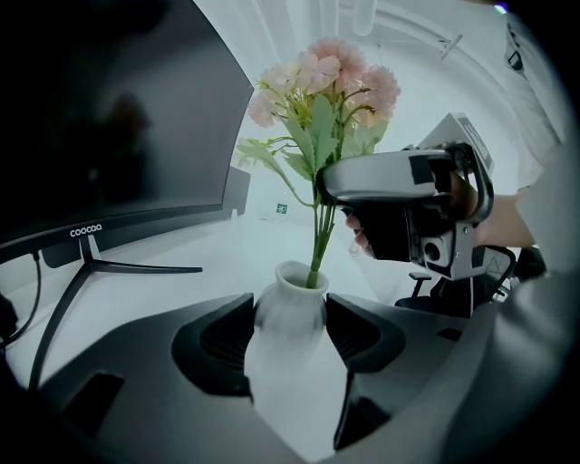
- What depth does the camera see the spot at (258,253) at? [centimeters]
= 38.7
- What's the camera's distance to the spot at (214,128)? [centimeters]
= 22.5
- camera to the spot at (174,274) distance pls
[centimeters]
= 20.6
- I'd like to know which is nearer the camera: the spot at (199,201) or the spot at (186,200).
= spot at (186,200)
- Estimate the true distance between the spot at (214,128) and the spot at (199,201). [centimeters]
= 16.3
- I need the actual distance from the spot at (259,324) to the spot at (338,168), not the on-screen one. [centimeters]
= 11.5
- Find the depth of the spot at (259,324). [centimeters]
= 8.1
